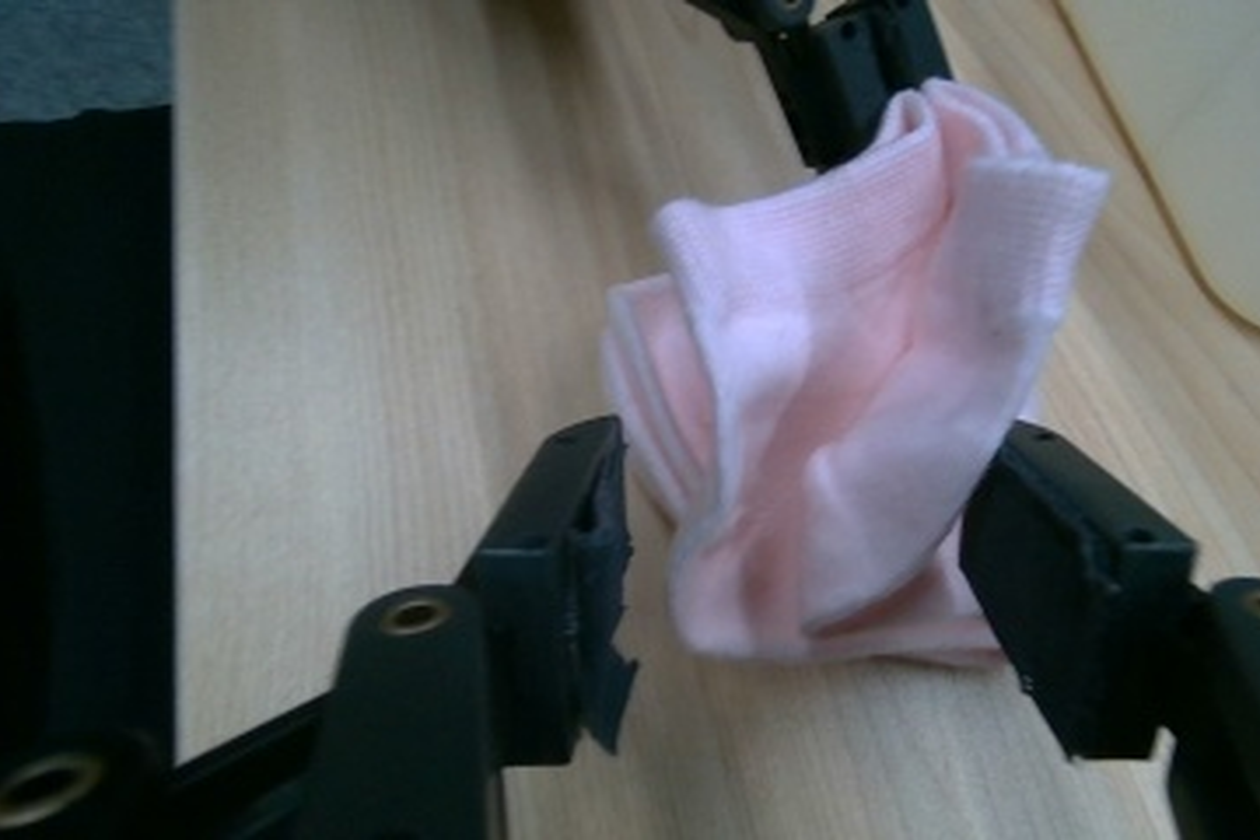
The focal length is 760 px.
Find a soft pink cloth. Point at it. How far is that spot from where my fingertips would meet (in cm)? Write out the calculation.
Where the fingertips would meet: at (790, 464), depth ≈ 11.2 cm
Soft pink cloth: at (820, 362), depth ≈ 9.6 cm
Forward = object depth − fingertip depth = 9.6 − 11.2 = -1.6 cm
Right of the fingertips ≈ 0.3 cm
Down from the fingertips ≈ -1.4 cm
Total distance = √(forward² + right² + down²) = √((-1.6)² + 0.3² + (-1.4)²) = 2.1 cm
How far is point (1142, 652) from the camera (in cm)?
7.0
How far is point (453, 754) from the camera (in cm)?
5.2
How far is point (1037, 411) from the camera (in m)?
0.177
